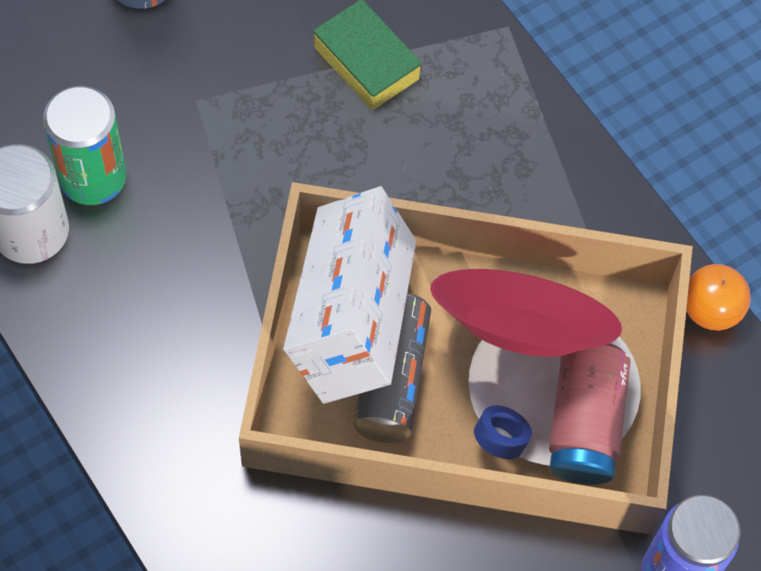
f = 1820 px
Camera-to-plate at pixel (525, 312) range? 1.68 m
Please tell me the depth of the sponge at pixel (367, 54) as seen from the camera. 1.83 m
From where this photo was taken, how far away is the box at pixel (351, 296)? 1.59 m
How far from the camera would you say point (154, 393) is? 1.70 m
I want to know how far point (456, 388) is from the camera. 1.71 m
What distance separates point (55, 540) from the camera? 2.59 m
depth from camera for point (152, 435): 1.68 m
